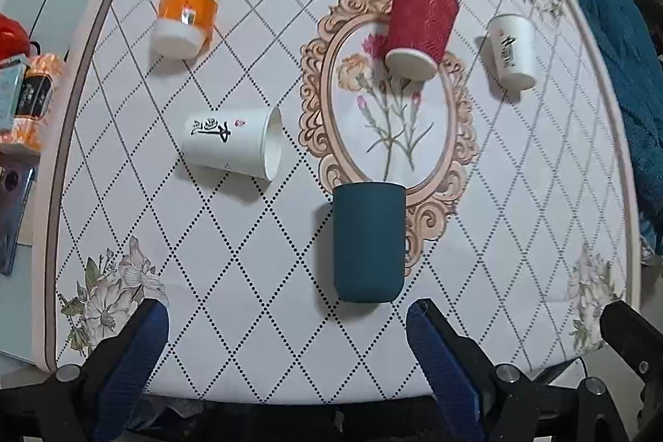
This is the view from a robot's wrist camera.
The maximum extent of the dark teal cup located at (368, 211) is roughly 4.2 inches.
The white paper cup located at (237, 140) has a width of 2.3 inches.
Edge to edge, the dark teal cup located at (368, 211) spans 2.6 inches.
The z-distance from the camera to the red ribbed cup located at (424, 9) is 12.2 inches.
